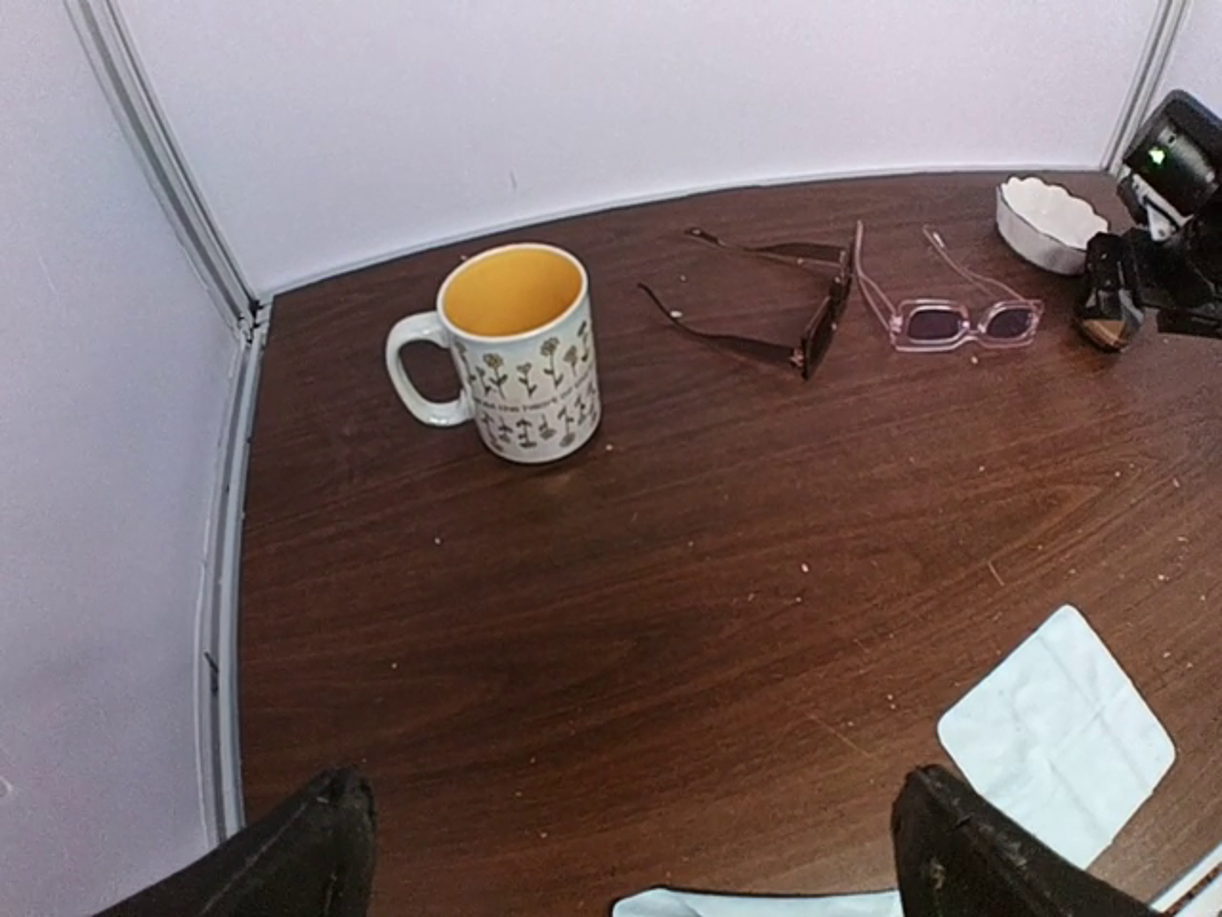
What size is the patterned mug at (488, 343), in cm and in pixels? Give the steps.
True size ~ 13.0 cm
Edge pixels: (480, 255), (500, 455)
Apparent size = sqrt((500 - 480)**2 + (455 - 255)**2) = 201 px
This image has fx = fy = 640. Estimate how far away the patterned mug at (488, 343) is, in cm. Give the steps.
Distance = focal length * true size / apparent size = 640 * 13.0 / 201 = 41.4 cm
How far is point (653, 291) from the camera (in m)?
0.53
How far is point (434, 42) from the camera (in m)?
0.45
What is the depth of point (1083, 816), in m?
0.27
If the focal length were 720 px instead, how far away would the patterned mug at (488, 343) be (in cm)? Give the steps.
Distance = focal length * true size / apparent size = 720 * 13.0 / 201 = 46.6 cm
